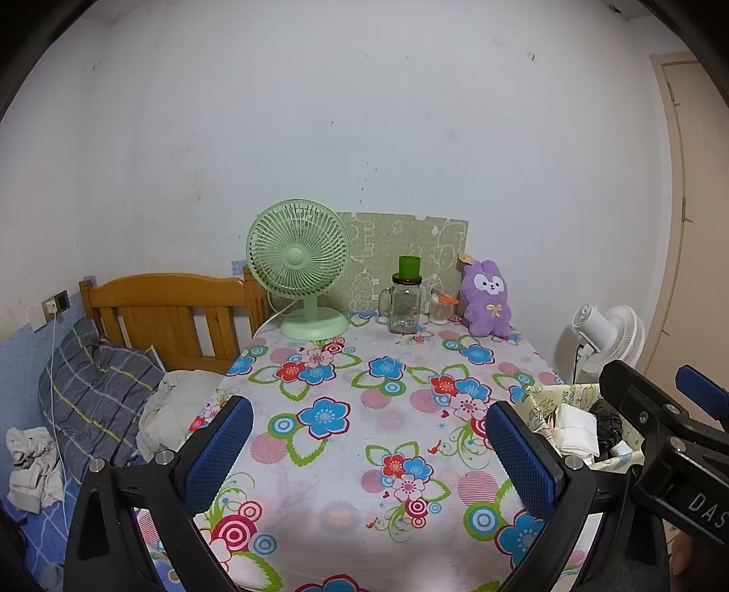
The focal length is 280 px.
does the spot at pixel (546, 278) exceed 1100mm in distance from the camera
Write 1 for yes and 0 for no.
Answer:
0
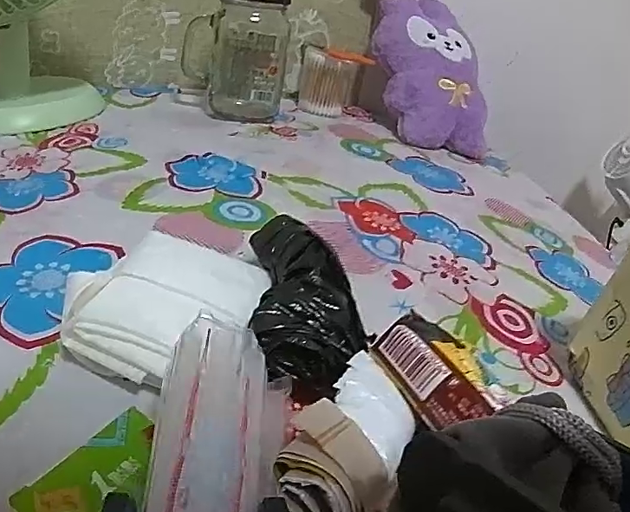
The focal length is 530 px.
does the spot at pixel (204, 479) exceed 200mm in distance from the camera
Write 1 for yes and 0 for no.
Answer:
0
